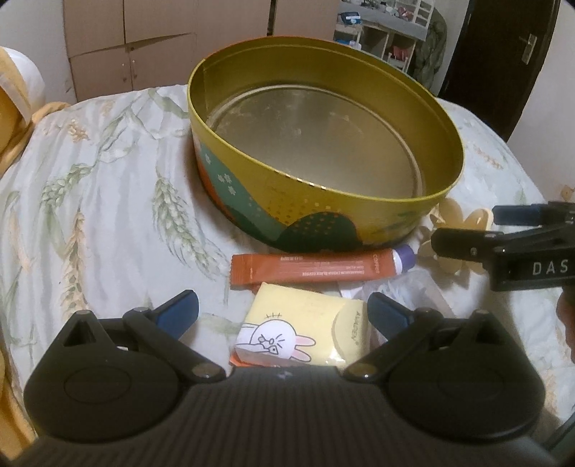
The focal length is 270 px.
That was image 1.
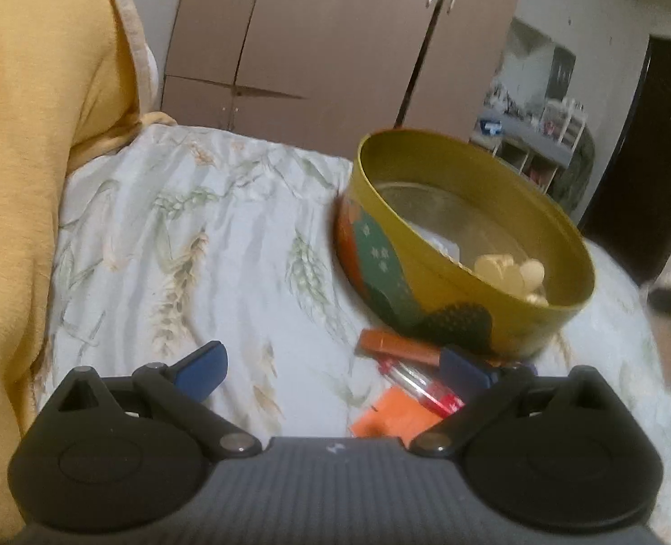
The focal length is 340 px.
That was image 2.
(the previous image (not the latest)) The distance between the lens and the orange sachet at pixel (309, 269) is 19.5 cm.
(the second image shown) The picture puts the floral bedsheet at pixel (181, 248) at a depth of 24.6 cm.
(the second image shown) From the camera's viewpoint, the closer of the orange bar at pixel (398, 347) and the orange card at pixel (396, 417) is the orange card.
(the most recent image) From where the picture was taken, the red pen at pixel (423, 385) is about 22.4 cm away.
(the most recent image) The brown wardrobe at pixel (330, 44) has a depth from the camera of 129.7 cm.
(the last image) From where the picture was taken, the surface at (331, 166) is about 40.5 cm away.
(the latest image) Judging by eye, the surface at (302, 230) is 30.2 cm from the camera.
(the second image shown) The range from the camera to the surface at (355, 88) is 142.1 cm.
